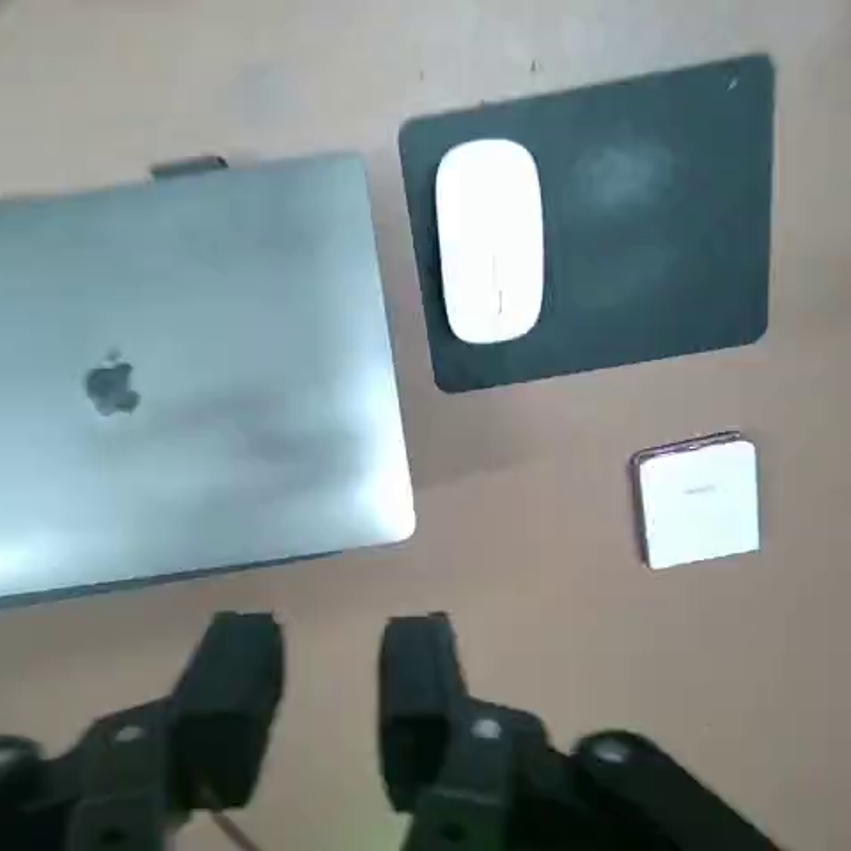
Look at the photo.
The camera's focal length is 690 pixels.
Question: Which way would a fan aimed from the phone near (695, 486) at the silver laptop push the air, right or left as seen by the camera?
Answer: left

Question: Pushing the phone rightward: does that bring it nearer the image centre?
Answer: no

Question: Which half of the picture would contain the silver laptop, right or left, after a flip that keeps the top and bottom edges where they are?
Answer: right

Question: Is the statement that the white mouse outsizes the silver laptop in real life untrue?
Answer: yes

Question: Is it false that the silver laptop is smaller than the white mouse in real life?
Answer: yes

